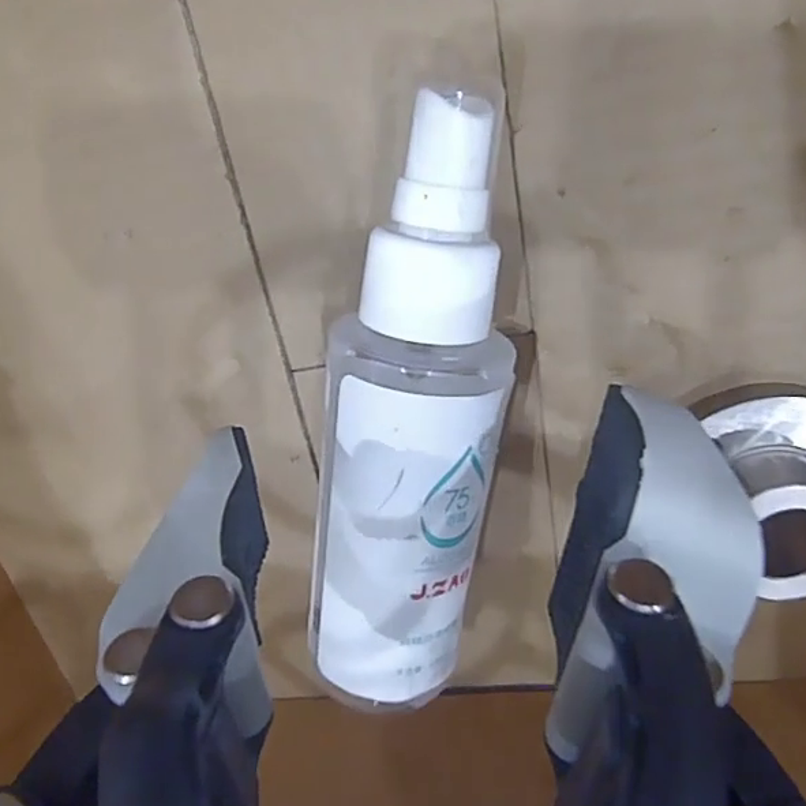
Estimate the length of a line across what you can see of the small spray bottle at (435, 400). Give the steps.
True size ≈ 3.1 cm
Edge pixels: (328, 394), (505, 405)
Apparent size = √((505 − 328)² + (405 − 394)²) = 177 px
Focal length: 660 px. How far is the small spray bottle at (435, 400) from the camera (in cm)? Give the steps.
Depth = focal length × true size ÷ apparent size = 660 × 3.1 ÷ 177 = 11.6 cm
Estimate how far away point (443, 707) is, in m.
0.193
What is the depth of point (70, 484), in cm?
19.6
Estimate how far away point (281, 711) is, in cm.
20.7
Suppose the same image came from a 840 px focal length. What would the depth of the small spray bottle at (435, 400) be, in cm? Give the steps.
Depth = focal length × true size ÷ apparent size = 840 × 3.1 ÷ 177 = 14.7 cm
